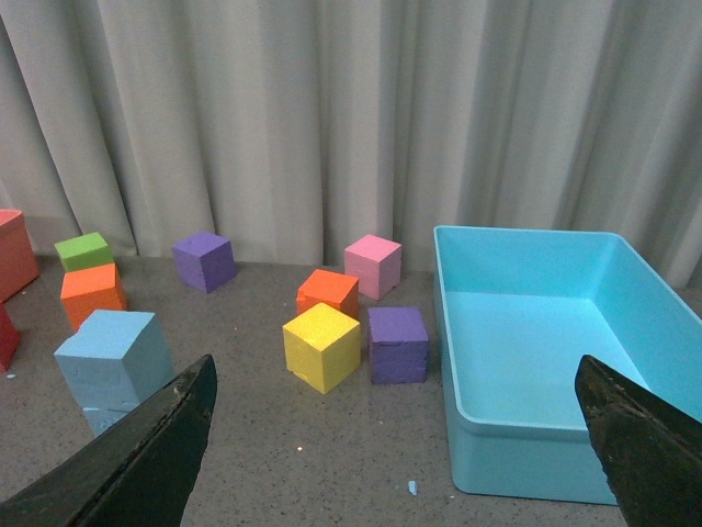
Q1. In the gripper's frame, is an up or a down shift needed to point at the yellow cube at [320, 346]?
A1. Down.

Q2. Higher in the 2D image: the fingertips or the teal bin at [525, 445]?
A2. The fingertips.

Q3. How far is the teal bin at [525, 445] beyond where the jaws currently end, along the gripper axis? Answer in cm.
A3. ~13.7cm.

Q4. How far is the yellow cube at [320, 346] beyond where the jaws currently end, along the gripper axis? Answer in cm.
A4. ~26.3cm.

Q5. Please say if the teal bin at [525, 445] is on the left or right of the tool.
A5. Right.

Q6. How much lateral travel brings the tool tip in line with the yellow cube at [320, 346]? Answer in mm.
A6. 40mm left.

